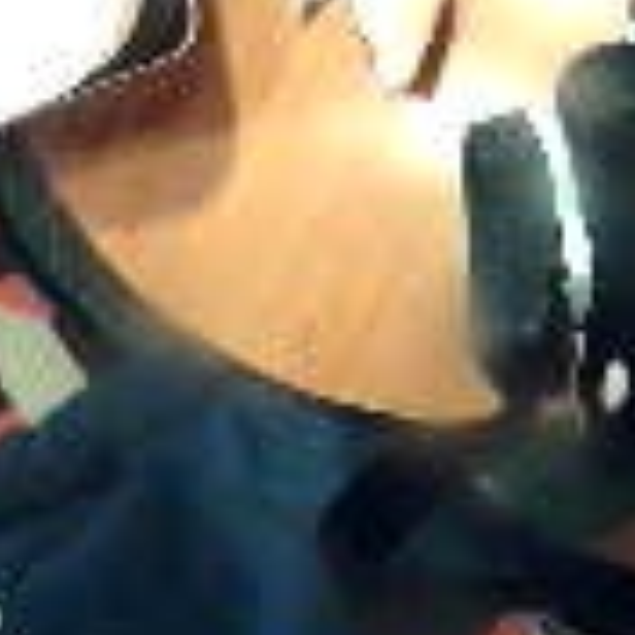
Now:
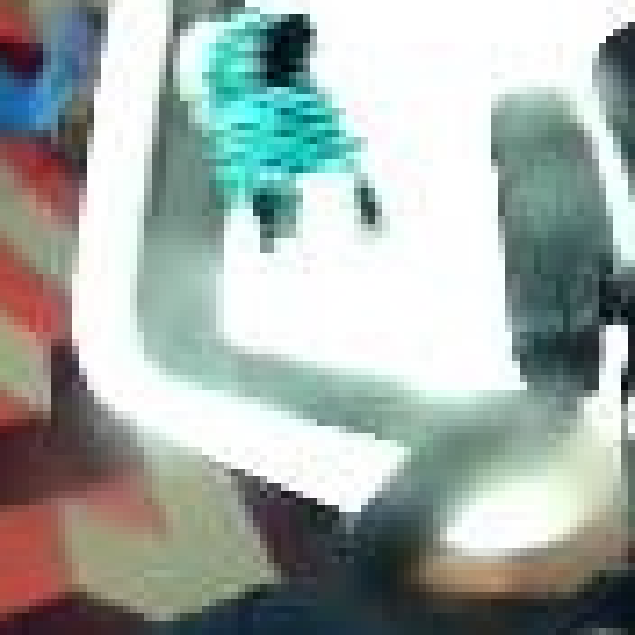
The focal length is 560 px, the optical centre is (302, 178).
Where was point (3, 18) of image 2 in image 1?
out of view
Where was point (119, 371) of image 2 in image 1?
out of view
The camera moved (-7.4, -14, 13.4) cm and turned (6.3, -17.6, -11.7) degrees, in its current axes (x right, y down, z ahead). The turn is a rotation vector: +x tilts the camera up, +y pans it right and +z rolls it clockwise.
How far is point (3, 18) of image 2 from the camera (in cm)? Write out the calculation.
Same point in image 1: out of view, so can't triangulate
Depth: about 210.9 cm
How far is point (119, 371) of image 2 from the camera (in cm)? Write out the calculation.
Same point in image 1: out of view, so can't triangulate
Depth: about 30.7 cm
